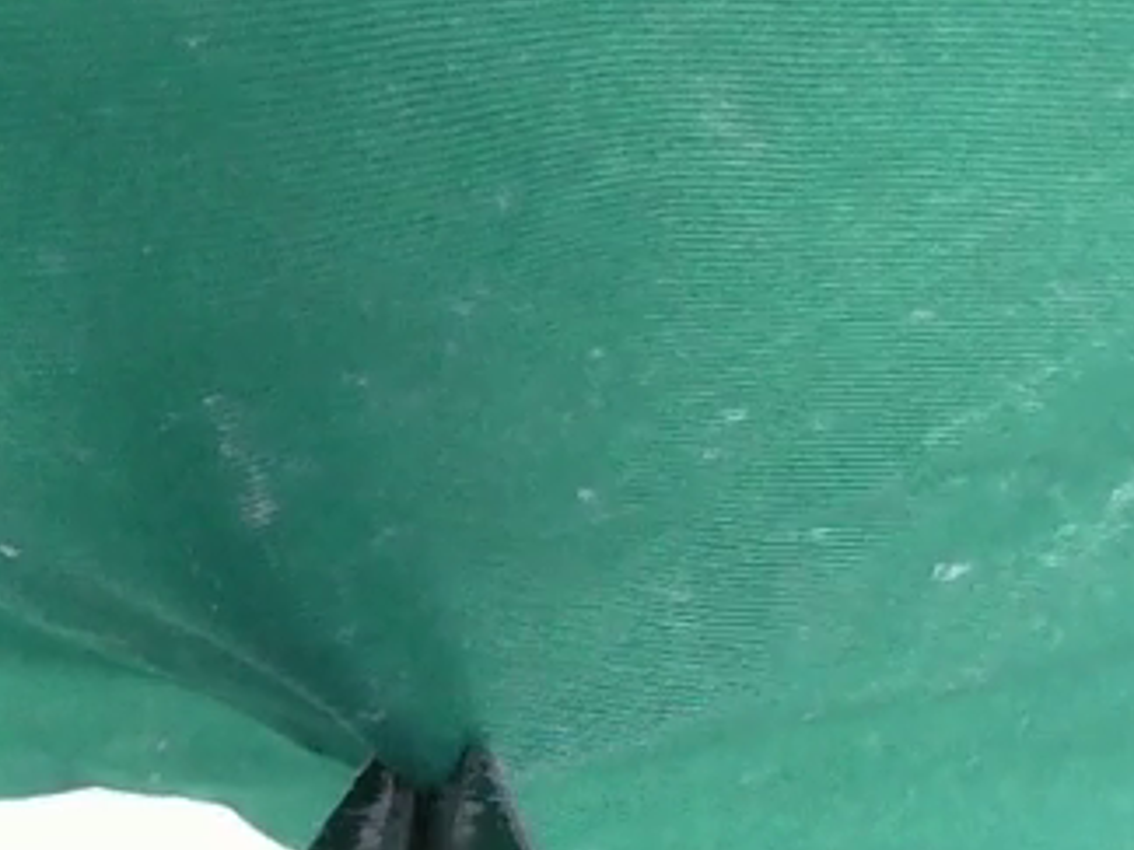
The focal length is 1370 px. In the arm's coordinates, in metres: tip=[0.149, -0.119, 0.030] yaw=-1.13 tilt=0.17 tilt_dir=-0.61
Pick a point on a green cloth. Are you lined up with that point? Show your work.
Green cloth: at (827, 267)
Going straight down, the gripper lands at: (428, 705)
Error right in the image ~ 0.040 m
Error up in the image ~ 0.051 m
Image right, in the arm's axes = (cos(yaw), sin(yaw)) = (cos(-1.13), sin(-1.13)) = (0.427, -0.904)
Image up, in the arm's axes = (-sin(yaw), cos(yaw)) = (0.904, 0.427)
Move = error right * image right + error up * image up = 0.040 * (0.427, -0.904) + 0.051 * (0.904, 0.427) = (0.063, -0.014) m
Target = tip + move = (0.149, -0.119) + (0.063, -0.014) = (0.212, -0.133) m
Distance to move = sqrt(0.063**2 + (-0.014)**2) = 0.065 m
Lined up (within 0.02 m)? 0.065 >= 0.02, so no
